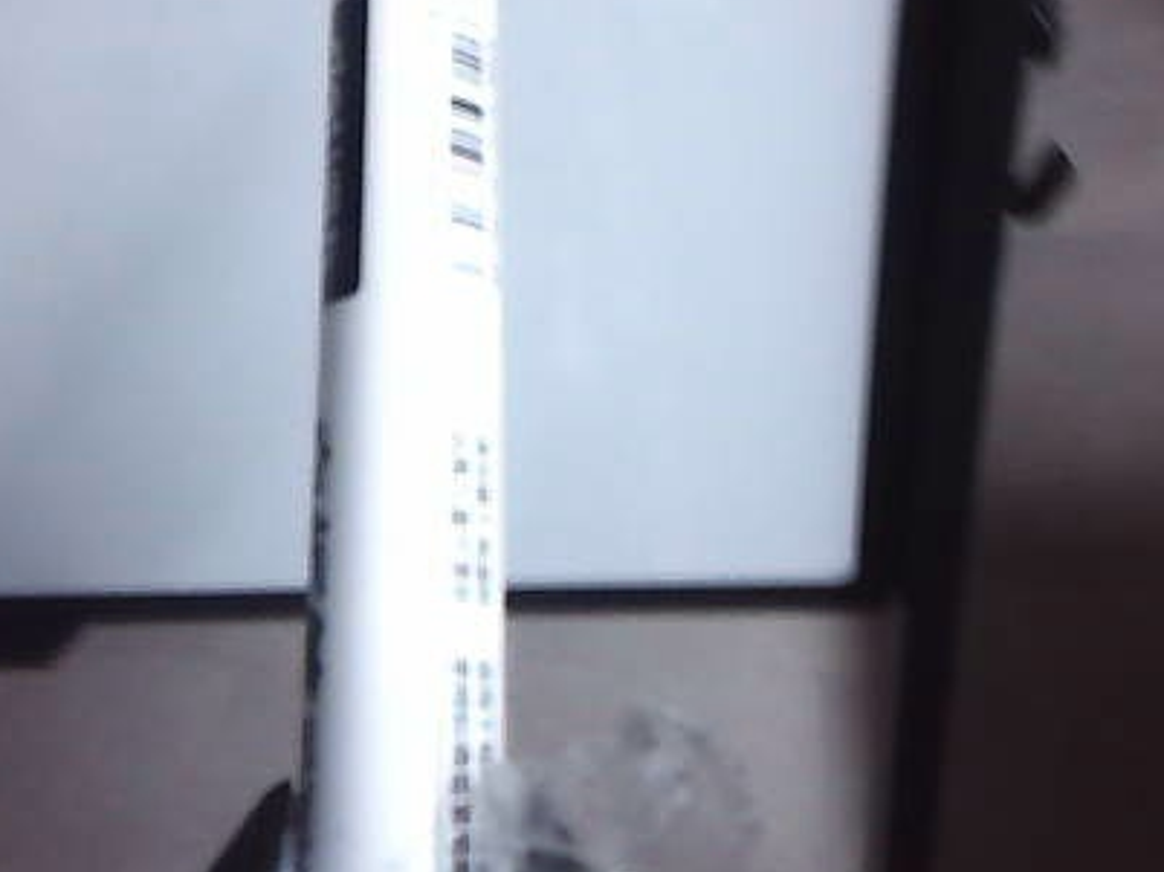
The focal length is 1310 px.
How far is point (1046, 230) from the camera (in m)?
2.071
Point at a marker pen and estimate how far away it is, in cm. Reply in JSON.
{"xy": [401, 734], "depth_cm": 8.9}
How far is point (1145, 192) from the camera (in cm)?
215.3
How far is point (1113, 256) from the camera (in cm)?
199.2
